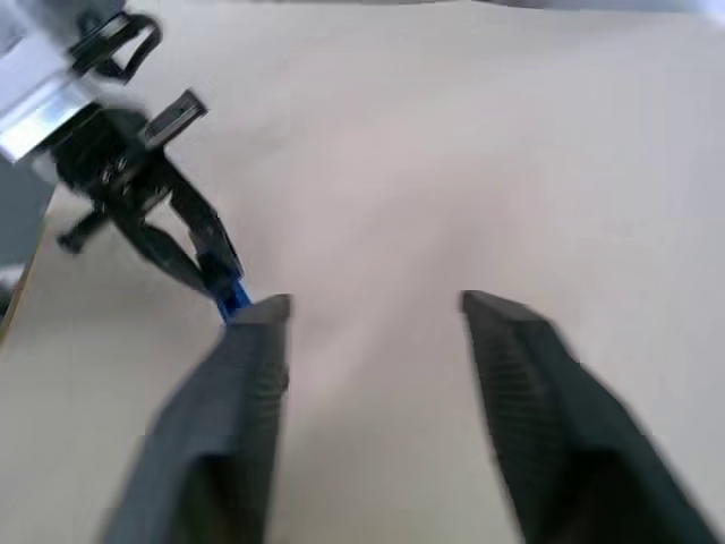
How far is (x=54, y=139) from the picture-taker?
18.9cm

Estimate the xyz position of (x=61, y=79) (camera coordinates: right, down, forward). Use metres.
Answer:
(-0.122, -0.080, 0.184)

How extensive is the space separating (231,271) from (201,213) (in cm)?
3.7

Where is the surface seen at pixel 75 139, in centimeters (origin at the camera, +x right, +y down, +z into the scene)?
(-12.3, -5.8, 19.4)

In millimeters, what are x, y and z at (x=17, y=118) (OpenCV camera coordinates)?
(-137, -62, 180)

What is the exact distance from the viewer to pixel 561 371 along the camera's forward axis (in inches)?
2.64

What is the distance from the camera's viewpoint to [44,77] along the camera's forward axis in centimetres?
18.1

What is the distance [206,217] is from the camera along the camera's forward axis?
24.1cm

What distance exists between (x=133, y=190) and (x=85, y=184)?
2.1cm

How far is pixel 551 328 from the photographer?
77mm

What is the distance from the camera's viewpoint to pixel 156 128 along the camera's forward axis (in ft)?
0.713

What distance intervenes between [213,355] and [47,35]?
186 mm

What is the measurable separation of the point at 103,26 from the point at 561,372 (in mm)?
230

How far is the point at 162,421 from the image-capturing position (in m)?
0.065

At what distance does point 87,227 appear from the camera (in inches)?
9.04

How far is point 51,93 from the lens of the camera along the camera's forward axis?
18.3cm
